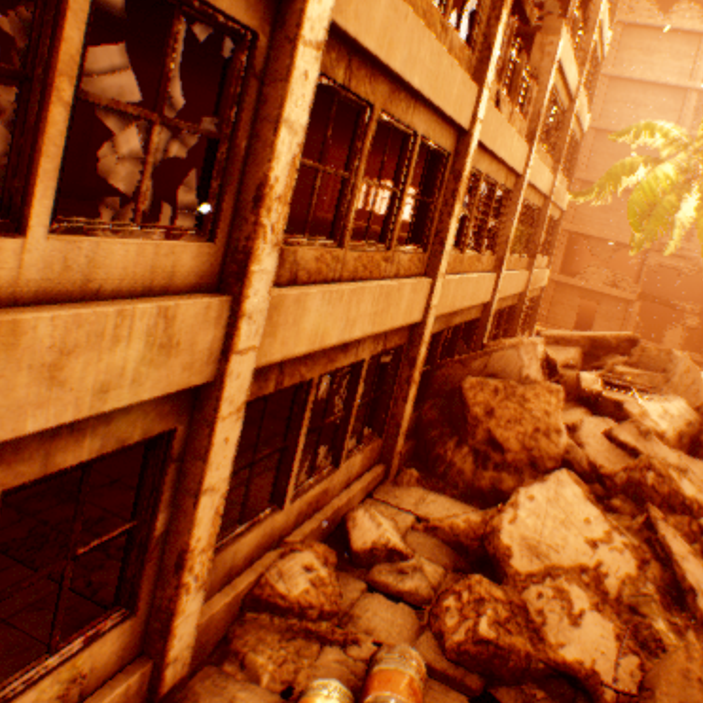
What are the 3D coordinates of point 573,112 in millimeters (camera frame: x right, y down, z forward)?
(6753, -7255, 16912)

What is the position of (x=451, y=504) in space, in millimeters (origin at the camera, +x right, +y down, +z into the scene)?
(1598, 2284, 9510)

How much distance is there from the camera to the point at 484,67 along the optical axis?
8458mm

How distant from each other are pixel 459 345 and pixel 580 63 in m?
10.2

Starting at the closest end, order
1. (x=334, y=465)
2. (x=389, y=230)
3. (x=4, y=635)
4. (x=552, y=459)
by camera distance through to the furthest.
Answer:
(x=4, y=635)
(x=389, y=230)
(x=334, y=465)
(x=552, y=459)

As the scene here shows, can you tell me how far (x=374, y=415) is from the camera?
10.1 metres

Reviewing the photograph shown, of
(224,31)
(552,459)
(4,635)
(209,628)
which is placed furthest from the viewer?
(552,459)

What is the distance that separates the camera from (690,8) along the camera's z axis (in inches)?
1169

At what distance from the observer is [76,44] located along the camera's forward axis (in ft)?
10.3

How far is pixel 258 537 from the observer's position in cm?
693

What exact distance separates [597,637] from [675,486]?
352 cm

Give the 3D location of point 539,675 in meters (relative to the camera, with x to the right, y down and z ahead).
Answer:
(2.00, 3.32, 6.60)

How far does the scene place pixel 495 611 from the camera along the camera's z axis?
679cm

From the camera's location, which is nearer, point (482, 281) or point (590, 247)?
point (482, 281)

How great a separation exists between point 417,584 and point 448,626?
815 mm

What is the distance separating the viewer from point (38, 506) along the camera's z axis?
7341 mm

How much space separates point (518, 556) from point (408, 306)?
3.53 meters

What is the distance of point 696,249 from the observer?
3161 cm

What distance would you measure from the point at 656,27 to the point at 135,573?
37388 mm

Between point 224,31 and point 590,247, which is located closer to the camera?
point 224,31

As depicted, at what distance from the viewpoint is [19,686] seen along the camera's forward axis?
15.0ft

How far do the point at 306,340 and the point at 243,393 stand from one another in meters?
1.07

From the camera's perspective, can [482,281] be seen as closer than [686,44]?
Yes
